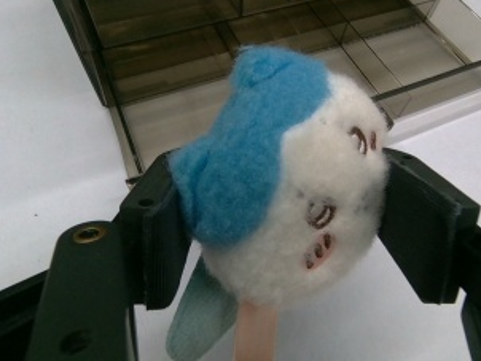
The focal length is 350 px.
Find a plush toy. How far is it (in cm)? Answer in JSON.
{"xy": [279, 175], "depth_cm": 7.0}
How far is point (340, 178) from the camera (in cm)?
7.5
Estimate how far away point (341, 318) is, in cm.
14.4
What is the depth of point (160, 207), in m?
0.07
